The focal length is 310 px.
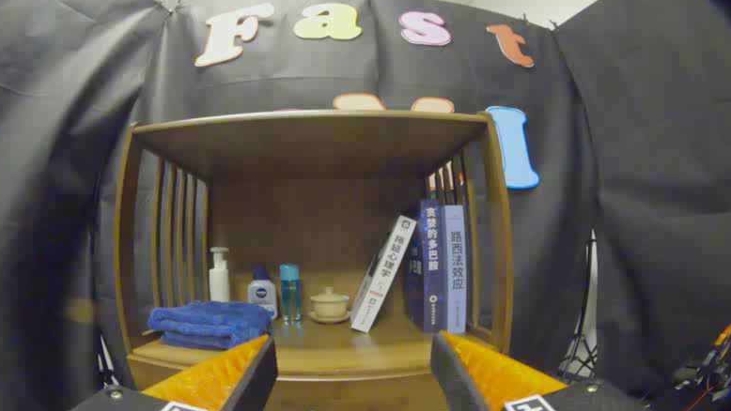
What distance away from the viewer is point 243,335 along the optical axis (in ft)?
1.221

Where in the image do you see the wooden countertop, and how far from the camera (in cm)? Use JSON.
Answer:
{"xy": [349, 350], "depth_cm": 40.7}

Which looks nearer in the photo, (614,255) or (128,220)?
(128,220)

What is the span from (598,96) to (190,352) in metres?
1.475

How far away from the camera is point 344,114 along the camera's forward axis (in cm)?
40.0

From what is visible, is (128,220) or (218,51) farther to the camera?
(218,51)

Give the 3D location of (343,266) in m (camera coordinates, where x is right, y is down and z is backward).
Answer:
(-0.050, 0.161, -0.692)

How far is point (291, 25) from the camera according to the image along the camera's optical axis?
92.1cm

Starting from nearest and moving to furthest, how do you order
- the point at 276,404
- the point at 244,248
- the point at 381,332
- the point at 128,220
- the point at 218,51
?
the point at 276,404 → the point at 128,220 → the point at 381,332 → the point at 244,248 → the point at 218,51

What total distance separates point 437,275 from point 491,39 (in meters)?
1.097

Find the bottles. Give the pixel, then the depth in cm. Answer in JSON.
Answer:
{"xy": [262, 290], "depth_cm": 59.2}

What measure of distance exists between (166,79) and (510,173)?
1.161 meters

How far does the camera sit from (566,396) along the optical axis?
0.058 m

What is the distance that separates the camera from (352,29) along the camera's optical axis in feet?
3.069

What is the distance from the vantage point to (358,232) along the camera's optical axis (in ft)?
2.333

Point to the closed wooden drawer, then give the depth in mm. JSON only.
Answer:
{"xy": [358, 408], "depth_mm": 302}

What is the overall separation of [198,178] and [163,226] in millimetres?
176

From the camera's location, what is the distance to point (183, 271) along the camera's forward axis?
0.533m

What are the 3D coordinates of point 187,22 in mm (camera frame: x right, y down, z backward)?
(-705, -871, -870)

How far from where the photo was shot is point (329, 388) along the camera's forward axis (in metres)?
0.304
